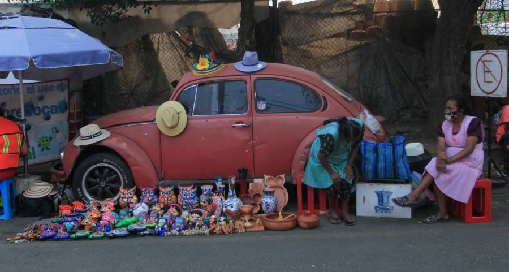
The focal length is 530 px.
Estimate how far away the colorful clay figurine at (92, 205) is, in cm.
646.1
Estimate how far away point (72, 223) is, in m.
6.145
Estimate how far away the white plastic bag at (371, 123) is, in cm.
665.6
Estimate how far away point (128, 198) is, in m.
6.465
